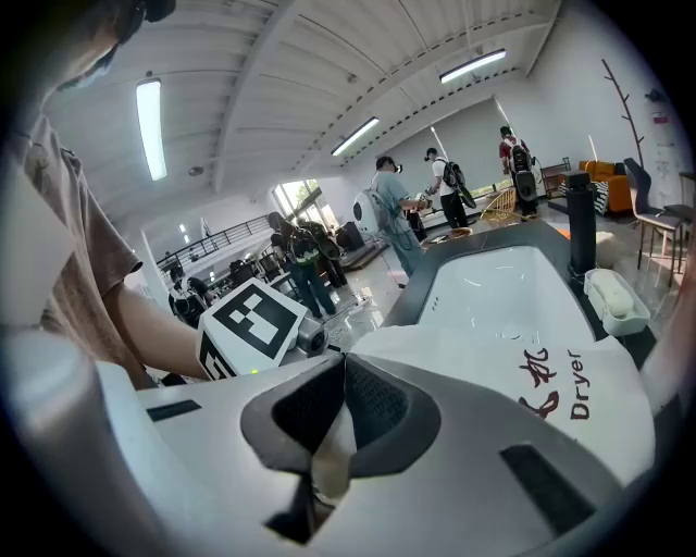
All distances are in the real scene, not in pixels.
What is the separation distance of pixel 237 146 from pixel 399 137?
382.4 cm

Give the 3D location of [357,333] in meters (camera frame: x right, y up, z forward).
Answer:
(0.108, -0.650, 1.745)

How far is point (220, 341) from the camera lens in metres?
0.081

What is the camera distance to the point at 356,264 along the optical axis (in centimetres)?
391.5

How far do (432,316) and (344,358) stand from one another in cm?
31.6

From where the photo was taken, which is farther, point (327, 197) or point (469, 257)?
point (327, 197)

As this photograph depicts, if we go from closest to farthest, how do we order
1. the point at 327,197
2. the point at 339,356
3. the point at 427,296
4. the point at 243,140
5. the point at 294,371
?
1. the point at 294,371
2. the point at 339,356
3. the point at 427,296
4. the point at 243,140
5. the point at 327,197

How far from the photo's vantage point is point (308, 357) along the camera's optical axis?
131 mm

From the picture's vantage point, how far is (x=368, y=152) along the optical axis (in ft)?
13.330

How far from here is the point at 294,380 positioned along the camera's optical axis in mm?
69

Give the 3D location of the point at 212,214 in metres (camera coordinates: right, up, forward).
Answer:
(-3.932, 1.742, 3.840)

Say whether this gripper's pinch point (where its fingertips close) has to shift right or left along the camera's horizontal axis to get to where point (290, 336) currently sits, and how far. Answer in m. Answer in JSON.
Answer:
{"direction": "left", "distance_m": 0.037}

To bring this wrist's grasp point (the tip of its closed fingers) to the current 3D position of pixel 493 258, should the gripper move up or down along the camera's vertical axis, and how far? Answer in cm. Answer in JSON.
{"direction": "up", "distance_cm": 10.2}

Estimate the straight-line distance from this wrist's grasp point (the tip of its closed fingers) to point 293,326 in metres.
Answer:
0.045

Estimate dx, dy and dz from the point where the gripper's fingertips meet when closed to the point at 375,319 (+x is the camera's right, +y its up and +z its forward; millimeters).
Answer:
(331, -461, 1720)

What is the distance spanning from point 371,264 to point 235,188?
3373mm

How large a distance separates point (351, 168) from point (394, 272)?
11.964ft

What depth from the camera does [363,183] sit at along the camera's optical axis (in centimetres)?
446.5

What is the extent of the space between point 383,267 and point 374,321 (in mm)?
1669

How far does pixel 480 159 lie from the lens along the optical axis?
106.50 inches

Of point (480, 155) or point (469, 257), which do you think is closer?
point (469, 257)

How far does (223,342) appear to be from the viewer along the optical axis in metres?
0.082

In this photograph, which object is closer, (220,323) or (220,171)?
(220,323)

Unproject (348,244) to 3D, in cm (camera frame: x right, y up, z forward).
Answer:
(3.4, 91.2, 487.9)

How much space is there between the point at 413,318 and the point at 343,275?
304.3 centimetres

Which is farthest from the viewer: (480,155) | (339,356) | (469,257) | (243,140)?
(480,155)

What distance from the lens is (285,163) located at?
319.3 centimetres
